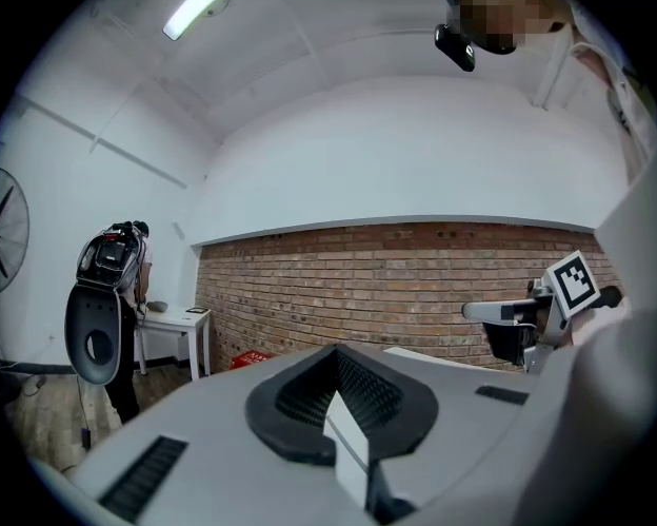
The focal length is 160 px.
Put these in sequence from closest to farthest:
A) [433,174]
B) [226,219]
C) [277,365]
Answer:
1. [277,365]
2. [433,174]
3. [226,219]

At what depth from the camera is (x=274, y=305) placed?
1101 millimetres

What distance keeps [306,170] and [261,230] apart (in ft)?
1.775

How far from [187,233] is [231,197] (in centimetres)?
84.1

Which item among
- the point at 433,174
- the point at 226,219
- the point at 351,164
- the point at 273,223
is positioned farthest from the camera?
the point at 226,219

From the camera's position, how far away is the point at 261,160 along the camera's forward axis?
4.197 ft

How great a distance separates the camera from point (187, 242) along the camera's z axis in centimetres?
155.5

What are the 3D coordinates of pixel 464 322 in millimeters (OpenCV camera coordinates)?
(710, 311, 649)

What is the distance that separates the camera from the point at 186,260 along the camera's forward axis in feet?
5.025

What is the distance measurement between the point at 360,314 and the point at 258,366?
85.5cm

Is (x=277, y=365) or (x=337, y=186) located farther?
(x=337, y=186)

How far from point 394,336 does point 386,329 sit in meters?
0.057

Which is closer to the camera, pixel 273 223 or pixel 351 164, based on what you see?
pixel 351 164

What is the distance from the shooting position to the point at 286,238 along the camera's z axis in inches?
45.92

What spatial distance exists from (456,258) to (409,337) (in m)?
0.499

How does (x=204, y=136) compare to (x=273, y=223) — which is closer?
(x=273, y=223)

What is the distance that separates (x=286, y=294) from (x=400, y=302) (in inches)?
28.82

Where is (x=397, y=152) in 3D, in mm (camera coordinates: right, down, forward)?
(419, -676, 807)

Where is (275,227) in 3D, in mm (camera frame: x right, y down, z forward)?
(-363, -244, 1042)

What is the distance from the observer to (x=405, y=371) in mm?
68

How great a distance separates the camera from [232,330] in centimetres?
122.7

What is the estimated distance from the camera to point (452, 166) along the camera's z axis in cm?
67.3

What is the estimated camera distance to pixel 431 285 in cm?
75.6
